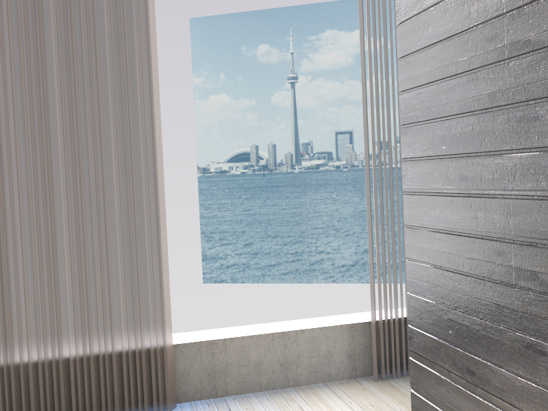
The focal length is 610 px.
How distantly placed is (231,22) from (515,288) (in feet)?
107

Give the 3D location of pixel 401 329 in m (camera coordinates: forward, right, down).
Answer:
(2.94, 0.61, 0.60)

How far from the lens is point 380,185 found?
110 inches

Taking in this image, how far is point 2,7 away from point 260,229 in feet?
101

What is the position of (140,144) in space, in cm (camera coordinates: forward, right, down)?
(250, -55, -25)

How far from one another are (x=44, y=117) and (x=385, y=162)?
149cm

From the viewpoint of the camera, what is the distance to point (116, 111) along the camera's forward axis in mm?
2471

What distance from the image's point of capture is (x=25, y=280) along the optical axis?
2402 mm

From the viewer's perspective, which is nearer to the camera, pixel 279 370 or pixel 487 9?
pixel 487 9

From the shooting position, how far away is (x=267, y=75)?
32.3 m

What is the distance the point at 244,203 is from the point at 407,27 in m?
31.0

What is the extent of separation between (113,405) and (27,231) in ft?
2.62

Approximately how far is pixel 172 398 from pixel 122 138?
43.9 inches

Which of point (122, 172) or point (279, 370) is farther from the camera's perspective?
point (279, 370)

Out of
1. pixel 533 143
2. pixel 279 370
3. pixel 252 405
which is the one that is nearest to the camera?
pixel 533 143

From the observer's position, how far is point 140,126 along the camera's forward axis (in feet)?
8.19

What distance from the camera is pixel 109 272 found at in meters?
2.49

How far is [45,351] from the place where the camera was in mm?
2432

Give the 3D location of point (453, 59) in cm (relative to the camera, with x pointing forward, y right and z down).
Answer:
(193, 57, -47)

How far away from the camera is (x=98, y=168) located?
97.4 inches

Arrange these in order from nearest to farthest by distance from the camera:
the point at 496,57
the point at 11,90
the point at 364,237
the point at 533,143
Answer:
the point at 533,143
the point at 496,57
the point at 11,90
the point at 364,237

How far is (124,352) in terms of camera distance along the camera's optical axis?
251cm

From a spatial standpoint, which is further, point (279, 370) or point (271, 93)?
point (271, 93)
